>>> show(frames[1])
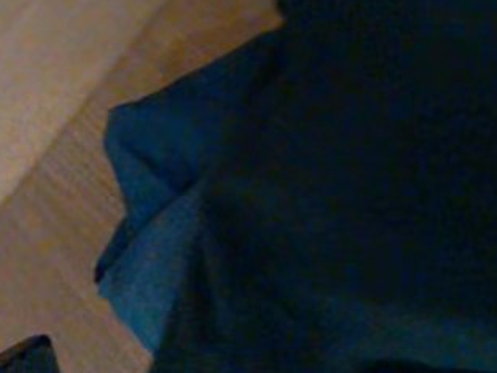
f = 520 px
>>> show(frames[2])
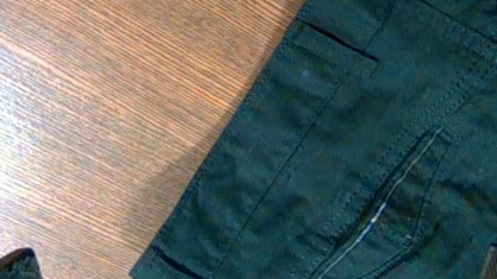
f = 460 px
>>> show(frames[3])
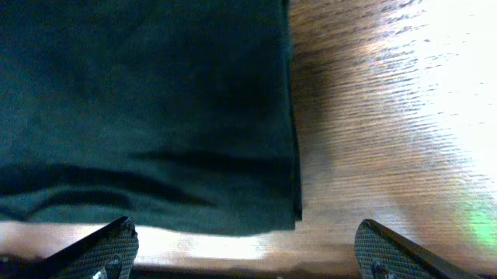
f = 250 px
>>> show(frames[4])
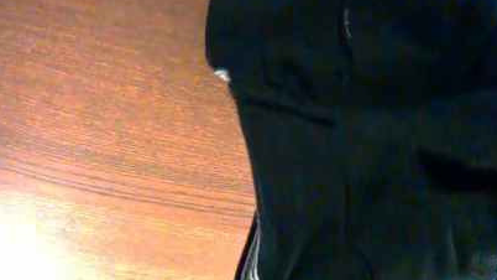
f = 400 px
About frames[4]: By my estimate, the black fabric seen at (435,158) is 30.3 cm from the camera.
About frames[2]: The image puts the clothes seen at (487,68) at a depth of 25.5 cm.
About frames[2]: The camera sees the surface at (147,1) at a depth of 24.9 cm.
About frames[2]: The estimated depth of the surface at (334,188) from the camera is 27.5 cm.
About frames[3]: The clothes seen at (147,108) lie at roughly 9.7 cm from the camera.
